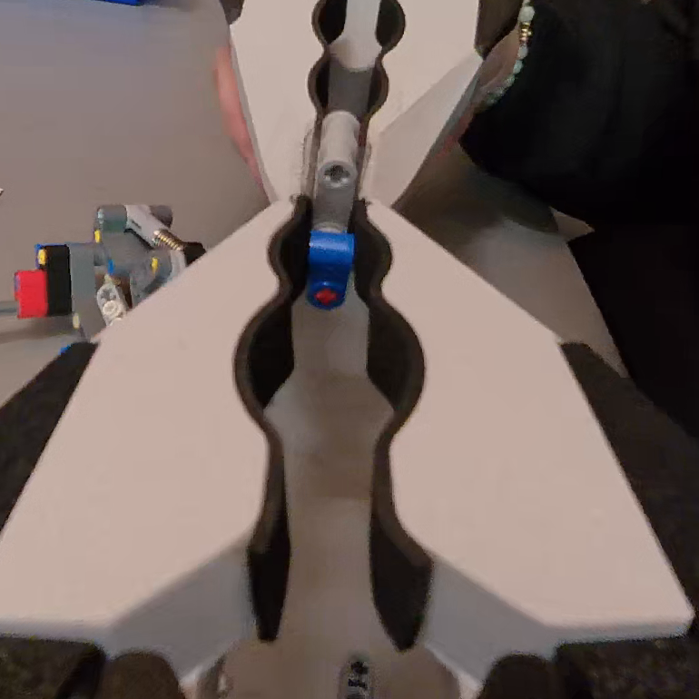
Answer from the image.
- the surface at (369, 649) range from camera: 208 millimetres
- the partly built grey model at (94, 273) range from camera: 239 millimetres
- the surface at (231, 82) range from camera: 252 millimetres
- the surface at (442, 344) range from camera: 97 millimetres
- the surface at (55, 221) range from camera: 281 millimetres
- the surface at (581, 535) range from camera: 74 millimetres
